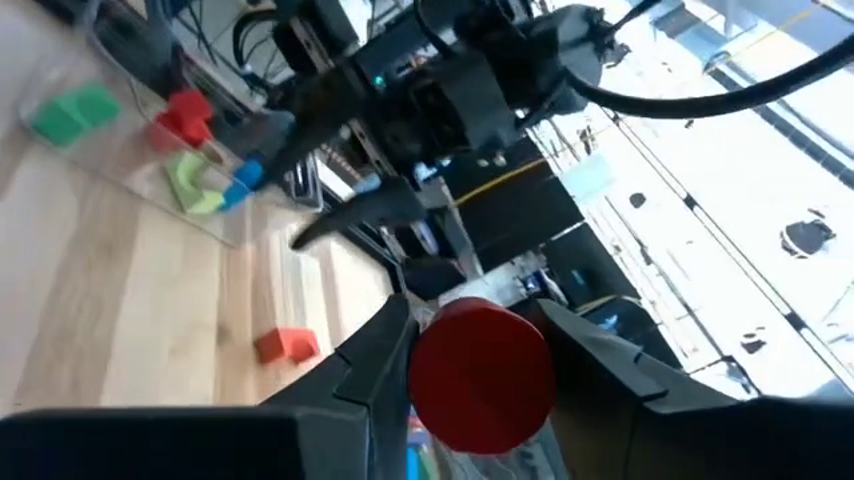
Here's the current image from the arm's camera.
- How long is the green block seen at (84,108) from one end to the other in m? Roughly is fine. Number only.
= 0.07
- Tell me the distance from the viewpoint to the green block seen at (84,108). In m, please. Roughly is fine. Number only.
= 0.36
